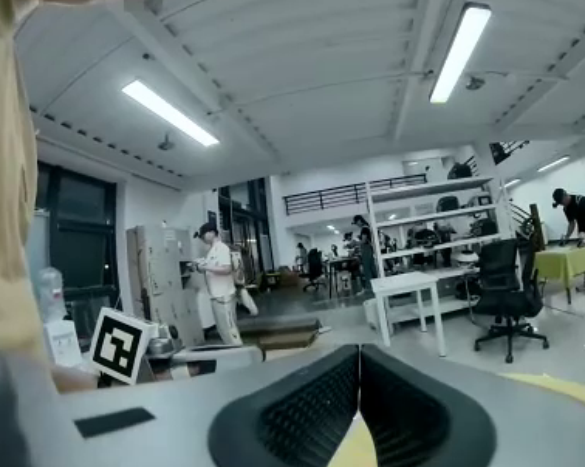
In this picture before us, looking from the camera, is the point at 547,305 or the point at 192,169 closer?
the point at 547,305

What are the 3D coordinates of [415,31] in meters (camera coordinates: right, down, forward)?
(0.896, -1.702, 1.381)

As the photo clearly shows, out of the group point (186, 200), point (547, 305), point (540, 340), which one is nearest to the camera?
point (540, 340)

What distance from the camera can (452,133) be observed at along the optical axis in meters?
2.996

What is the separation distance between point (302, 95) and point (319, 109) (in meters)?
0.358

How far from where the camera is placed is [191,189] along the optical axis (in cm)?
440.7

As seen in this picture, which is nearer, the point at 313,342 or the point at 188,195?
the point at 313,342

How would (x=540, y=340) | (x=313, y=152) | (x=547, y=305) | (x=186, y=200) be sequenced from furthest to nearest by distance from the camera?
1. (x=186, y=200)
2. (x=313, y=152)
3. (x=547, y=305)
4. (x=540, y=340)

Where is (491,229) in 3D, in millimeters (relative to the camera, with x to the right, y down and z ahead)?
(2703, -44, 2469)

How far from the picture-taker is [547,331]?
126.7 cm

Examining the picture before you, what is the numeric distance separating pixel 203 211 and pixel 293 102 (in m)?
3.149

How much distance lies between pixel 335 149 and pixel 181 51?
2.585m

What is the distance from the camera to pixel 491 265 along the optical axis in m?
1.824

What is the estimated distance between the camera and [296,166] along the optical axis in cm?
384.3

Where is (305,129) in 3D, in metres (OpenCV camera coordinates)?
(0.137, -1.475, 3.190)

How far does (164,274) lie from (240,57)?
2851 millimetres

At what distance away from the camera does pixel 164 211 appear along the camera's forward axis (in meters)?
3.990

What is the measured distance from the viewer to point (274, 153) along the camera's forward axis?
382.1 centimetres

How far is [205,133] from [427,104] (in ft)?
8.942

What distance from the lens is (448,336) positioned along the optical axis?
202.6 centimetres

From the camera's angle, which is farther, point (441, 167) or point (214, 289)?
point (441, 167)

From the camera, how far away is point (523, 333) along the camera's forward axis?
129.7 cm

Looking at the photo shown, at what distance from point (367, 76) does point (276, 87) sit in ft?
3.205
